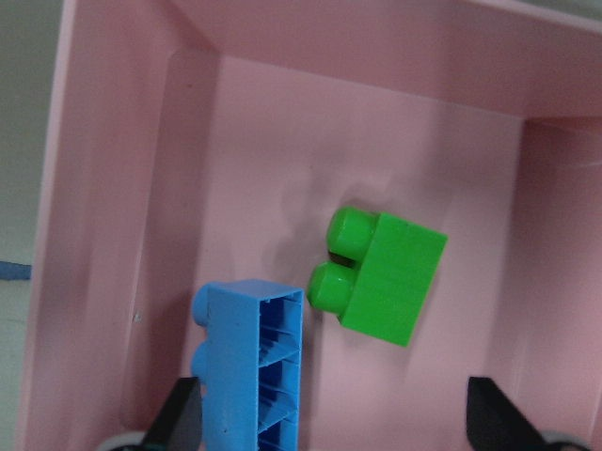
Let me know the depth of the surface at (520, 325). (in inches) Approx. 10.9 in
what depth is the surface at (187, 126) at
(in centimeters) Approx. 24.9 cm
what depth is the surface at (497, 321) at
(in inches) Approx. 10.9 in
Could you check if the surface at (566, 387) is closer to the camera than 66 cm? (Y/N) Y
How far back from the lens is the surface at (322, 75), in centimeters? Approx. 25.1 cm
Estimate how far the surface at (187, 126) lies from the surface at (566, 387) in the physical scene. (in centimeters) Approx. 29.0 cm
